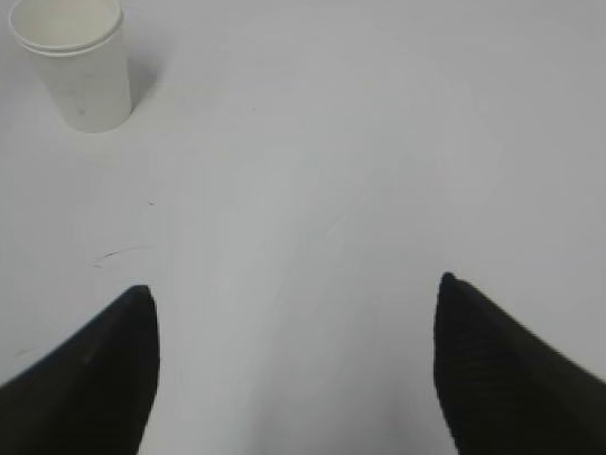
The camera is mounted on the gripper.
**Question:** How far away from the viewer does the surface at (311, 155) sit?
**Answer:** The depth is 42.2 cm.

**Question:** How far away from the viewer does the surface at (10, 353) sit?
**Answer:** The depth is 32.5 cm.

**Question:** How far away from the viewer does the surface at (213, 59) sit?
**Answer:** The depth is 47.9 cm.

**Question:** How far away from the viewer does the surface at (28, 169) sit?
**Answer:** The depth is 40.1 cm.

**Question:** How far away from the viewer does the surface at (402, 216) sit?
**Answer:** The depth is 39.3 cm.

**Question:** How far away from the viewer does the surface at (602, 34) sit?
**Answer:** The depth is 52.3 cm.

